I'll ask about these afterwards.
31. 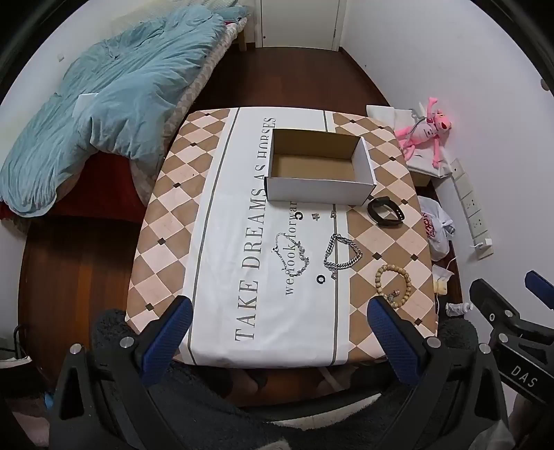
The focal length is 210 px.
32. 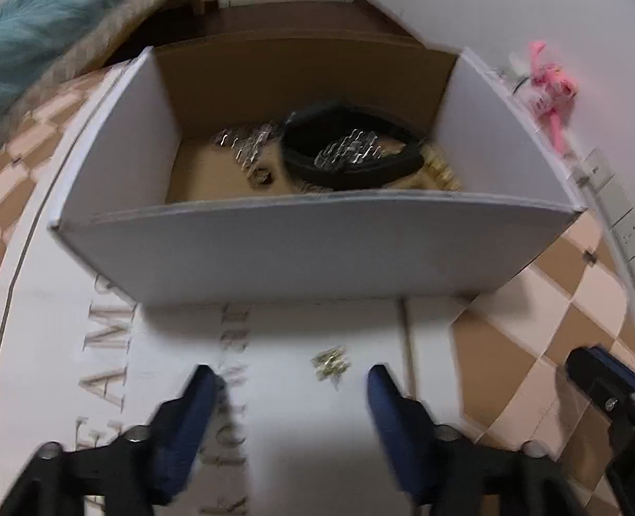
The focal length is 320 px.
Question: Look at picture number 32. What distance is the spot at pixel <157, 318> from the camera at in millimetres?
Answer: 130 millimeters

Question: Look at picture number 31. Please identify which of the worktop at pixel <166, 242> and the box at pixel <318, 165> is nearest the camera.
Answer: the worktop

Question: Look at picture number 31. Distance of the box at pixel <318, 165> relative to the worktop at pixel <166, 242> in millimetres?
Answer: 330 millimeters

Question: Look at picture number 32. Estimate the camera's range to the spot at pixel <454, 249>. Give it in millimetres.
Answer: 107 millimeters

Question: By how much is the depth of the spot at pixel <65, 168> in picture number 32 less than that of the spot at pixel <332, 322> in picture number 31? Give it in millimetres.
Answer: 122 millimeters

